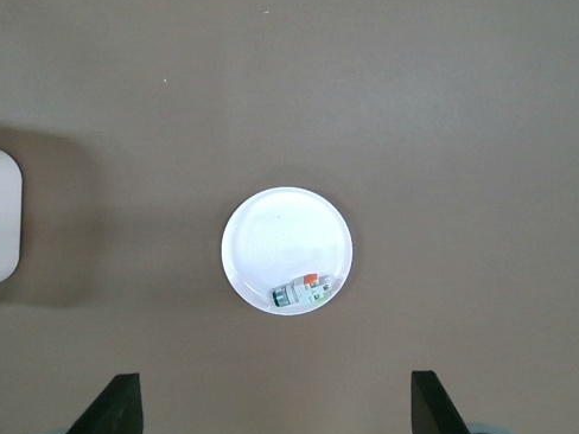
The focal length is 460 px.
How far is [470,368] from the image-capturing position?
67.8 centimetres

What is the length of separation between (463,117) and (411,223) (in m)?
0.163

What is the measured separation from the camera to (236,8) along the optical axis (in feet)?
2.033

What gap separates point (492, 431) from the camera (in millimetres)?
691

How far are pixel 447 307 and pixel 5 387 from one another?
684 millimetres

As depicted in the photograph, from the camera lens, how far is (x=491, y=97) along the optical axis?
619mm

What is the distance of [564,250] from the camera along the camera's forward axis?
0.645 m

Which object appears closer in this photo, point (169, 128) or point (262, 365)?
point (169, 128)

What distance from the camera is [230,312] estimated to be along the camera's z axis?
26.91 inches

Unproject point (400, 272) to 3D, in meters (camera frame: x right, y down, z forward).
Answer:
(0.161, 0.080, 0.662)

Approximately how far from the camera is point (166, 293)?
0.684m

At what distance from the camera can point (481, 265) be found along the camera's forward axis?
0.654 meters

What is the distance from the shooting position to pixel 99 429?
0.398 ft

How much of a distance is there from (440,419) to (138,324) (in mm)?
643

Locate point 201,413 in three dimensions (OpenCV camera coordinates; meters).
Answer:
(-0.135, 0.302, 0.709)

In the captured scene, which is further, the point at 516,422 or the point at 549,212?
the point at 516,422

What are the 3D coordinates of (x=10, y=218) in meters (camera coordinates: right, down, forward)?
(-0.380, 0.002, 0.634)

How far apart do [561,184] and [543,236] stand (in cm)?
7.8

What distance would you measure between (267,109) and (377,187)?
189 mm

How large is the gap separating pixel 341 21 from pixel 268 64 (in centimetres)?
11.3
